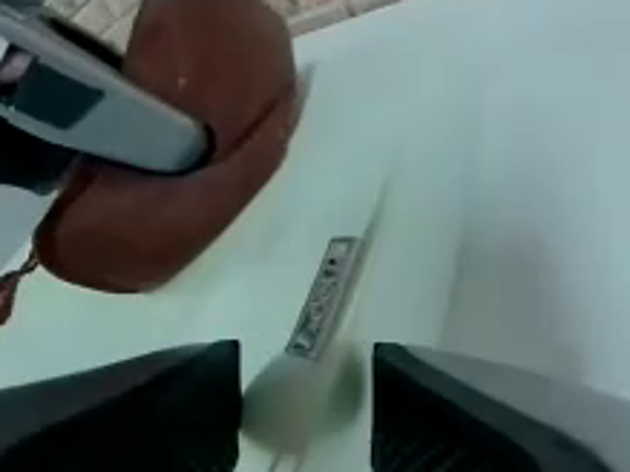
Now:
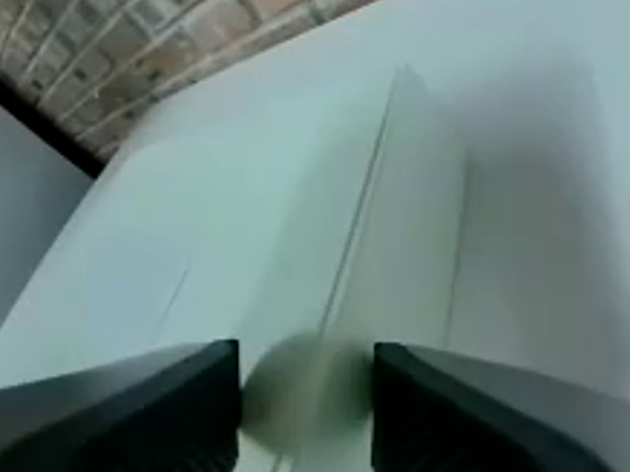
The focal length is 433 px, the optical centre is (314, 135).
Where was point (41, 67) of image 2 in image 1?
hidden
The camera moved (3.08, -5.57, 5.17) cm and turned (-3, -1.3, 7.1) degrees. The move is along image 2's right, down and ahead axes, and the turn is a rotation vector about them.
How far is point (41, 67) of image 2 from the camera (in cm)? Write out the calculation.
Same point in image 1: hidden, so can't triangulate
Depth by eye ≈ 74.4 cm
